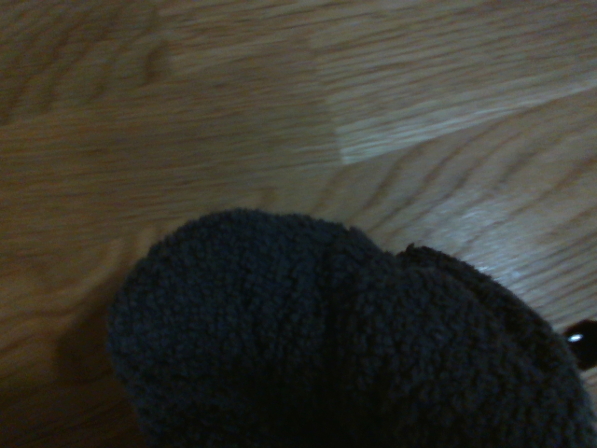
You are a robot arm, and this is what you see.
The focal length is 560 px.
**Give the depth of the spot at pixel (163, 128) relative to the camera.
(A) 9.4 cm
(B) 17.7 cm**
(B) 17.7 cm

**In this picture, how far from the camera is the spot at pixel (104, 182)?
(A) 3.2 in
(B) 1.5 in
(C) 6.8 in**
(C) 6.8 in

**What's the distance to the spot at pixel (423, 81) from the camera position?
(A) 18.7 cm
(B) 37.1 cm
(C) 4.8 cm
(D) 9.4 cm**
(A) 18.7 cm

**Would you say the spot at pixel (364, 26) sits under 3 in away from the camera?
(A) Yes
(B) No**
(B) No

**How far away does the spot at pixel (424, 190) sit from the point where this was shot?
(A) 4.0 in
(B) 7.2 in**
(B) 7.2 in

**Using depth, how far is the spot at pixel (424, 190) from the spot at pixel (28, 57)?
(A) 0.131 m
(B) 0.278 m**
(A) 0.131 m

